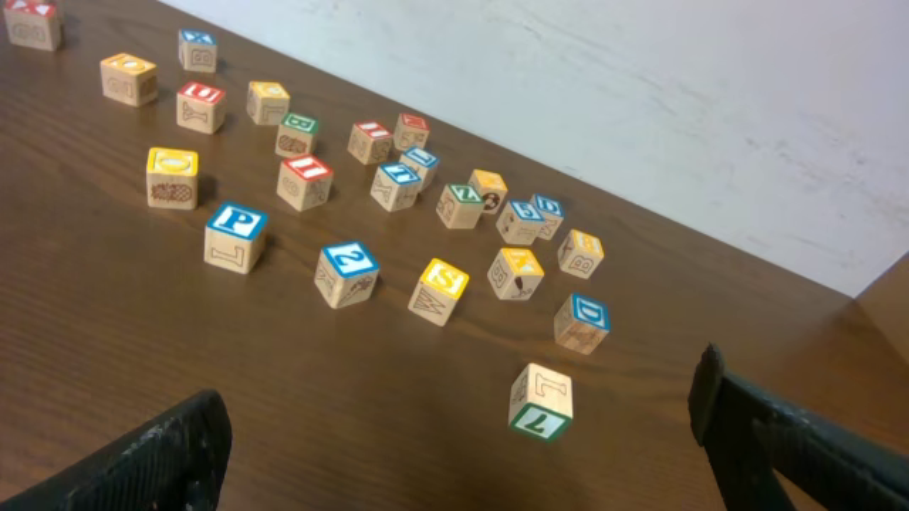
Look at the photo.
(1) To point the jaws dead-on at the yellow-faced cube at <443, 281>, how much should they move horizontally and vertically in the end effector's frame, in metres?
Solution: 0.006 metres left; 0.079 metres down.
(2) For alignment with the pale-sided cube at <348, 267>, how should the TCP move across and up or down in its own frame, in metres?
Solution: 0.067 metres left; 0.061 metres down.
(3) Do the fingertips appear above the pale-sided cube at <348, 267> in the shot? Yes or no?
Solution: No.
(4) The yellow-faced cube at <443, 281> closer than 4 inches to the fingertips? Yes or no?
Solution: No.
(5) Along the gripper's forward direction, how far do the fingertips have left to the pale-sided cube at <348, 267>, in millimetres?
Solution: 195 millimetres.
